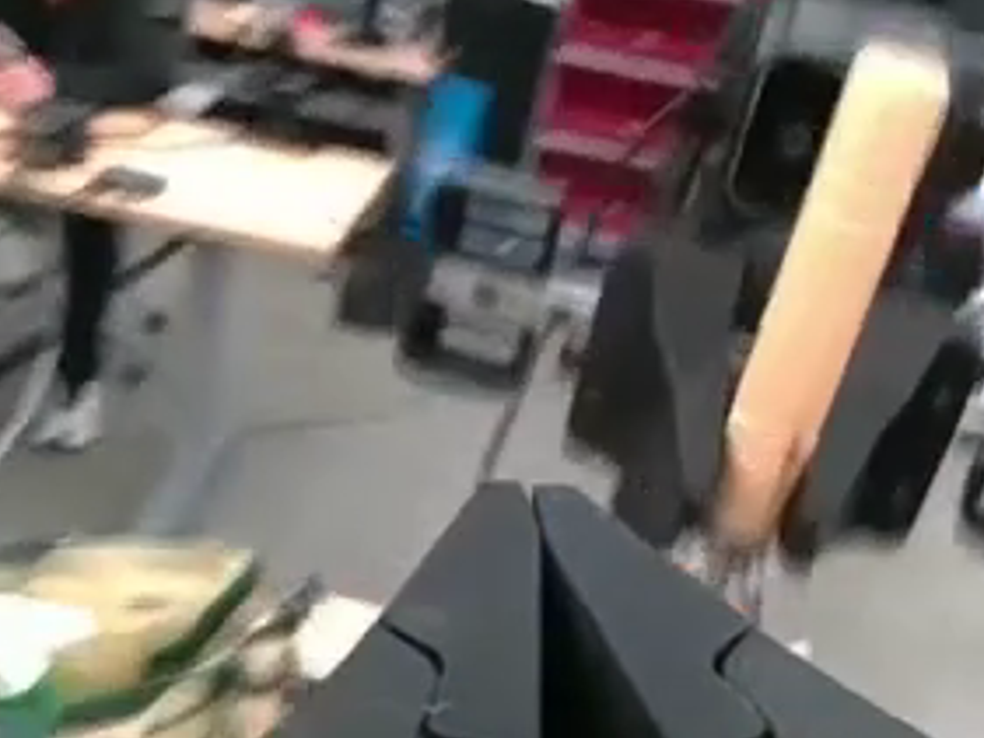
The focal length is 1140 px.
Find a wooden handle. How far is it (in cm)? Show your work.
Location: (891, 110)
Opposite edges: (733, 543), (913, 50)
Size in pixels = √((913 - 733)² + (543 - 50)²) = 525 px
Actual size ≈ 9.3 cm
Distance from the camera = focal length × actual size / size in pixels = 1140 × 9.3 / 525 = 20.2 cm
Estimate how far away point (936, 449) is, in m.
0.256
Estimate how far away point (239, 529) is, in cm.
254.8
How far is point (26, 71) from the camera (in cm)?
229.7
